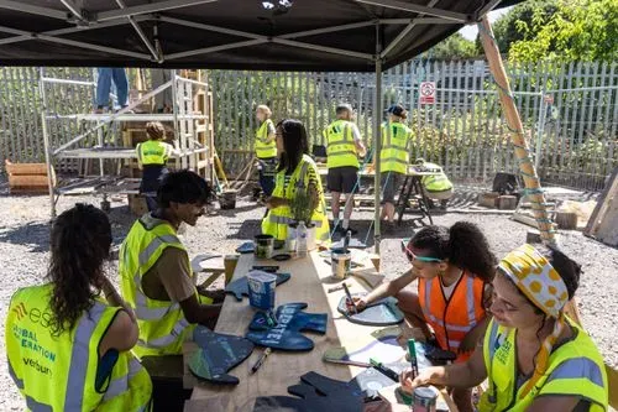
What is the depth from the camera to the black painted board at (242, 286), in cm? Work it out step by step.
Opposite edges: (229, 294), (287, 272)
Real size parallel to the image plane ≈ 33.6 cm
Apparent size = √((287 − 229)² + (294 − 272)²) = 62 px
Focal length ≈ 520 px
Depth = focal length × real size / apparent size = 520 × 33.6 / 62 = 281.8 cm
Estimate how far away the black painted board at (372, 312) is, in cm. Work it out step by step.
Opposite edges: (337, 310), (401, 311)
Real size parallel to the image plane ≈ 30.1 cm
Apparent size = √((401 − 337)² + (311 − 310)²) = 64 px
Depth = focal length × real size / apparent size = 520 × 30.1 / 64 = 244.6 cm
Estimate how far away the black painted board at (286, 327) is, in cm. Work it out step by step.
Opposite edges: (248, 326), (327, 326)
Real size parallel to the image plane ≈ 34.9 cm
Apparent size = 327 − 248 = 79 px
Depth = focal length × real size / apparent size = 520 × 34.9 / 79 = 229.7 cm
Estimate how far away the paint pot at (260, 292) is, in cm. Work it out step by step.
Opposite edges: (261, 271), (261, 310)
Real size parallel to the image plane ≈ 18.9 cm
Apparent size = 310 − 271 = 39 px
Depth = focal length × real size / apparent size = 520 × 18.9 / 39 = 252.0 cm
